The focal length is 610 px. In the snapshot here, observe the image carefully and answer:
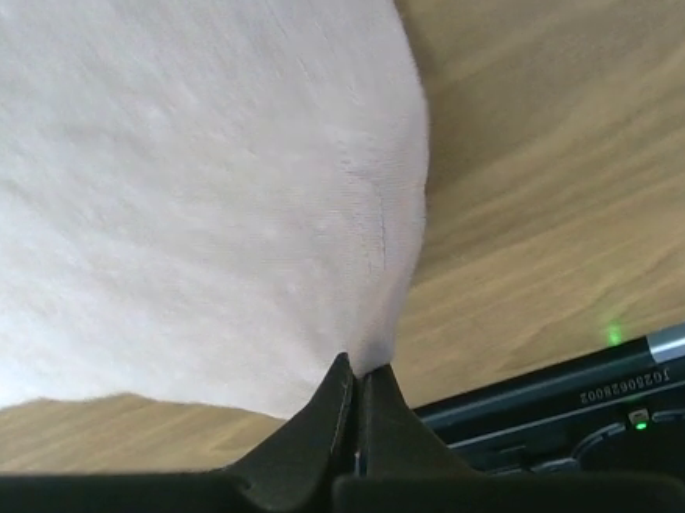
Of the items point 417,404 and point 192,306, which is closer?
point 192,306

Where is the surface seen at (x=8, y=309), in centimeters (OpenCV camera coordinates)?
(-9.9, 1.6, 18.8)

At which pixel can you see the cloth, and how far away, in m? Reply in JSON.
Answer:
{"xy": [136, 161], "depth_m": 0.145}

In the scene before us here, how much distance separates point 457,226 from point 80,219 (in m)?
0.10

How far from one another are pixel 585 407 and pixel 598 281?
7.3 centimetres

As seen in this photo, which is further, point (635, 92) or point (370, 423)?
point (635, 92)

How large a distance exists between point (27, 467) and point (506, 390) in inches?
8.69

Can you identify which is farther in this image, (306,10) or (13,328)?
(13,328)

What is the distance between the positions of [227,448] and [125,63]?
19.0cm

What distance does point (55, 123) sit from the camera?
0.14m

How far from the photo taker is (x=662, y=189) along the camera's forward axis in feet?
0.48

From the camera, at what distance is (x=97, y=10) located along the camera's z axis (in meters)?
0.12

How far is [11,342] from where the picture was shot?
0.20m

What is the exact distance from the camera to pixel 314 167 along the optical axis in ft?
0.47

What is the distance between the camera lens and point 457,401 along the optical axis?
9.24 inches

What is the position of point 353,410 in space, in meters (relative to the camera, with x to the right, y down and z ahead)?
(0.002, 0.028, 0.109)

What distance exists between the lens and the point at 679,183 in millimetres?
146

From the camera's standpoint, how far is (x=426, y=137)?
5.38 inches
